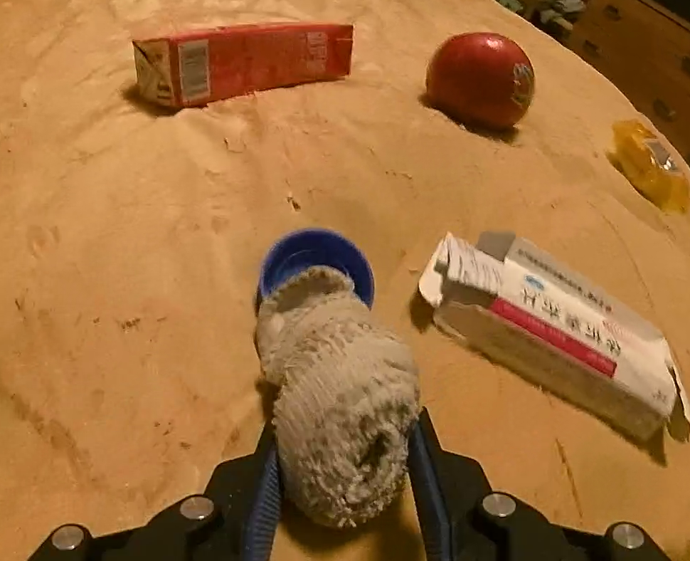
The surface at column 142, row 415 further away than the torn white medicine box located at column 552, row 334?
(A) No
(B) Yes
A
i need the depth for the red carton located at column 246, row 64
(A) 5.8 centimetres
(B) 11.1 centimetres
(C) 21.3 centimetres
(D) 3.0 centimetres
C
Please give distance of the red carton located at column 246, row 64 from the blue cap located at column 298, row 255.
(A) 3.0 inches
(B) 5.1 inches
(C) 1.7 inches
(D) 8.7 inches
B
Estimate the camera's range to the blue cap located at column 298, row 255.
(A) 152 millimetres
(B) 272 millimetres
A
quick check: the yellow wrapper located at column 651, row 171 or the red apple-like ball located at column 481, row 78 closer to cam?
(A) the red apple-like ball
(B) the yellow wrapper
A
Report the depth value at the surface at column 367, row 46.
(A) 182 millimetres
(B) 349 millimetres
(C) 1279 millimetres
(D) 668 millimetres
B
